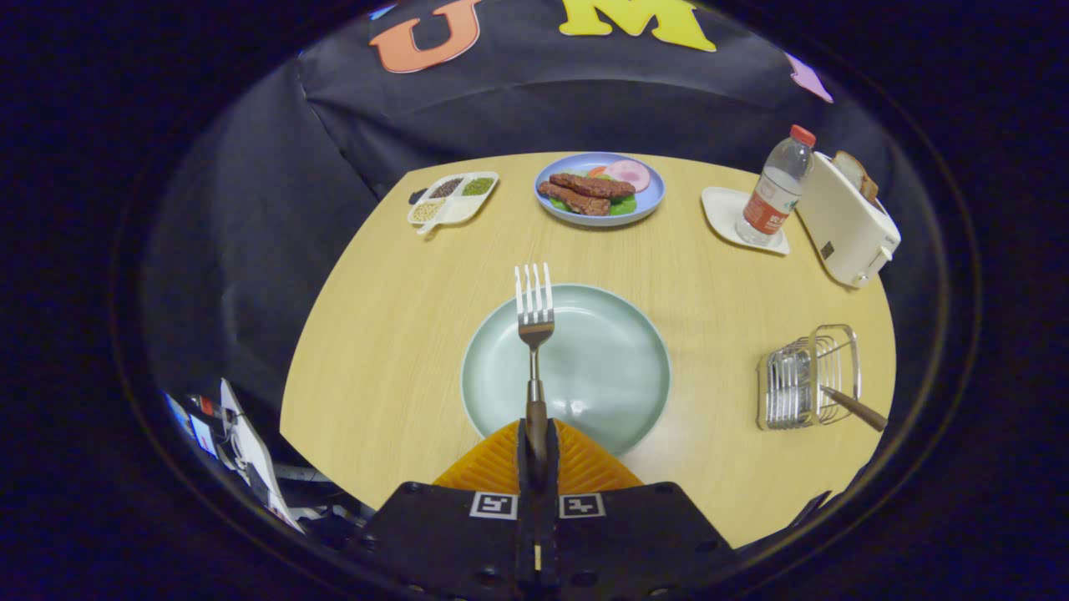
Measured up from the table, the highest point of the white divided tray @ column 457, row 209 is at 1.5 centimeters.
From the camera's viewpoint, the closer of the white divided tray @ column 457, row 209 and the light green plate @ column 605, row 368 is the light green plate.
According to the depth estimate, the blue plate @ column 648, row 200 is 35.4 centimeters from the camera.
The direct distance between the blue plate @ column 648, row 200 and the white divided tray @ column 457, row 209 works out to 31.1 centimeters.
